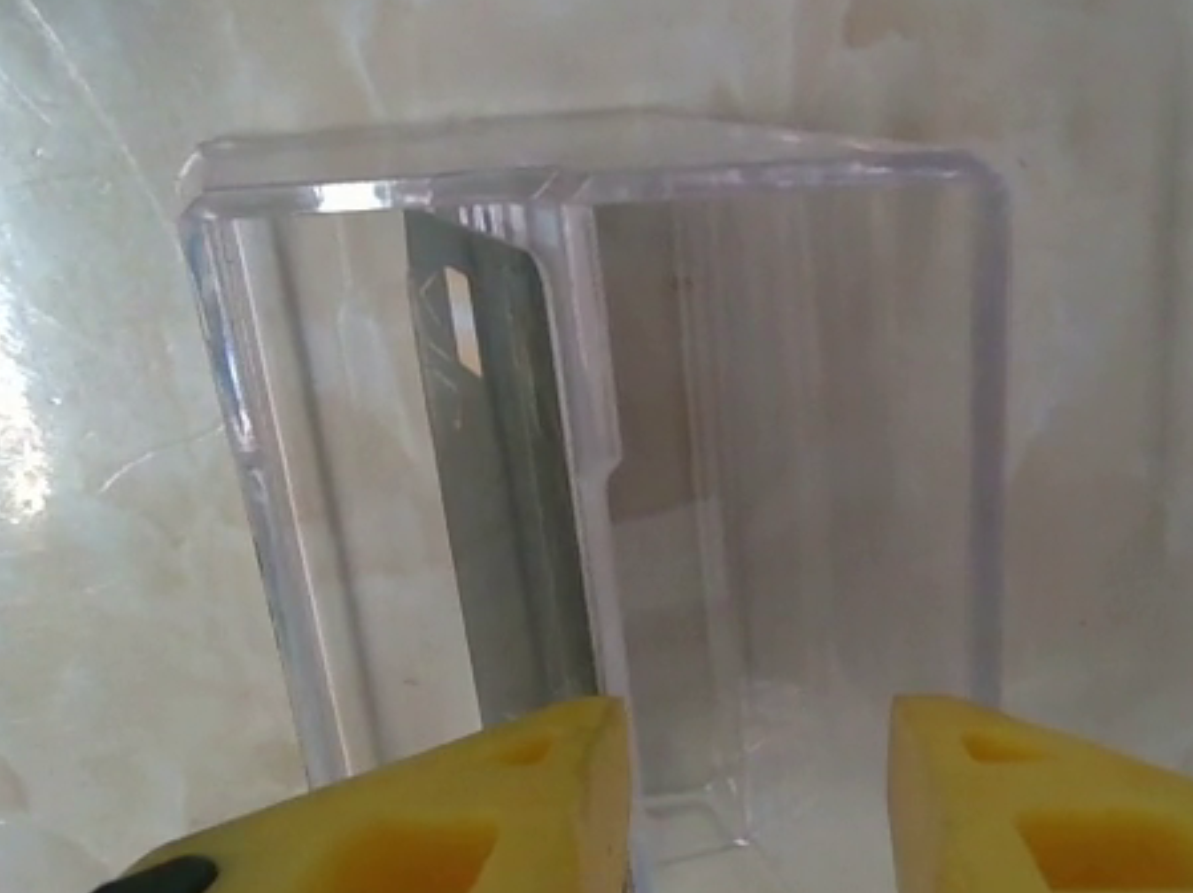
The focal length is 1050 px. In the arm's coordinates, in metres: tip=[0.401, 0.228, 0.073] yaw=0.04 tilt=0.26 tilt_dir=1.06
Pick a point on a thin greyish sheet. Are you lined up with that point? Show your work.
Thin greyish sheet: at (511, 474)
Where the gripper would land: (701, 503)
Error right in the image: about -0.027 m
Error up in the image: about 0.006 m
Image right, in the arm's axes = (cos(yaw), sin(yaw)) = (cos(0.04), sin(0.04)) = (0.999, 0.040)
Image up, in the arm's axes = (-sin(yaw), cos(yaw)) = (-0.040, 0.999)
Move = error right * image right + error up * image up = -0.027 * (0.999, 0.040) + 0.006 * (-0.040, 0.999) = (-0.027, 0.005) m
New position = tip + move = (0.401, 0.228) + (-0.027, 0.005) = (0.374, 0.233) m
Distance to move = sqrt((-0.027)^2 + 0.005^2) = 0.027 m
Lined up (within 0.02 m)? 0.027 >= 0.02, so no
